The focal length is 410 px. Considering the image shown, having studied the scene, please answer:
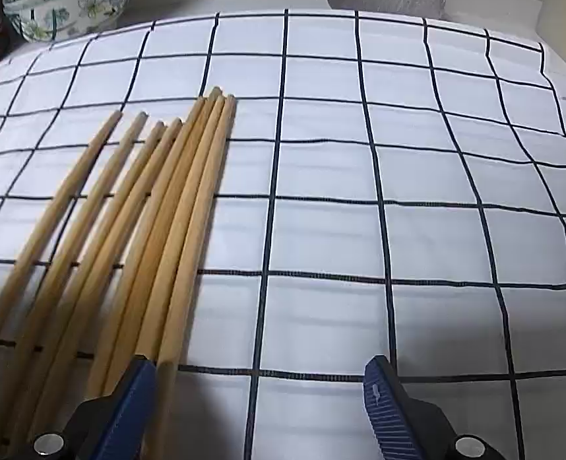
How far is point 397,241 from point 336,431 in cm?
8.1

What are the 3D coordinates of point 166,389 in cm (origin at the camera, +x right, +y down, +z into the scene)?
(-3.8, 5.2, 12.2)

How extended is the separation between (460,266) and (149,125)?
0.570ft

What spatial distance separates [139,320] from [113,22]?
0.915 feet

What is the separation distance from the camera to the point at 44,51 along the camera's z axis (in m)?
0.26

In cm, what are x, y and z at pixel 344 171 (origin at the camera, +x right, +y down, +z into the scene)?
(2.9, -2.8, 18.9)

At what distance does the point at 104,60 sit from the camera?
24.5 centimetres

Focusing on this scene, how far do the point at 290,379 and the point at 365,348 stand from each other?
0.03 meters

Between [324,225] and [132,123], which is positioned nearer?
[324,225]

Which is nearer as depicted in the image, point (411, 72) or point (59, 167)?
point (59, 167)

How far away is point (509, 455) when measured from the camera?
0.11 meters

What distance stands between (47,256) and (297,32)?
20.4 centimetres

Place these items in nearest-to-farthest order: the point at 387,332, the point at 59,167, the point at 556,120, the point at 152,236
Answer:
the point at 387,332 < the point at 152,236 < the point at 59,167 < the point at 556,120

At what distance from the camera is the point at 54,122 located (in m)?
0.22

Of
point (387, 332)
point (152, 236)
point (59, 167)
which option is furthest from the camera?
point (59, 167)

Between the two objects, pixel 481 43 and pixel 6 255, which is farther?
pixel 481 43

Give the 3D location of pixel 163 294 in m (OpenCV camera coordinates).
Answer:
(-0.044, 0.023, 0.144)

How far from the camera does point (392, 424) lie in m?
0.09

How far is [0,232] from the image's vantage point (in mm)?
168

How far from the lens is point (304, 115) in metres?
0.22

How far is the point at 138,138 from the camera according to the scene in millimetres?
207

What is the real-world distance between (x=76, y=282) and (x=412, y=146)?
17.0cm

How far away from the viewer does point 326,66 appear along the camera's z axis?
23.9cm
